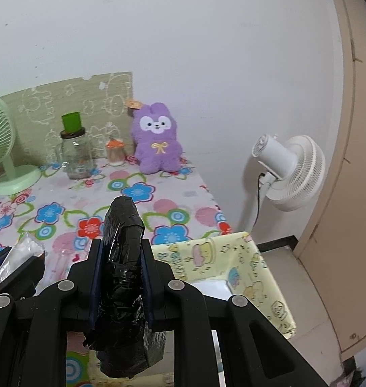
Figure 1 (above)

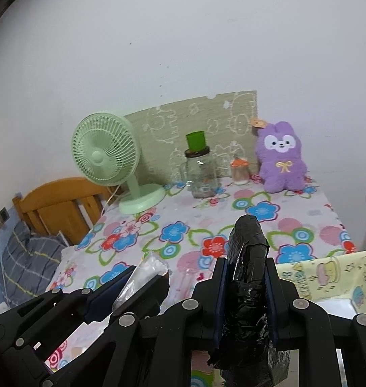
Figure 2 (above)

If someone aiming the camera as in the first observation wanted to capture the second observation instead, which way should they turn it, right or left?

left

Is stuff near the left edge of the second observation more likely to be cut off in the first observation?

yes

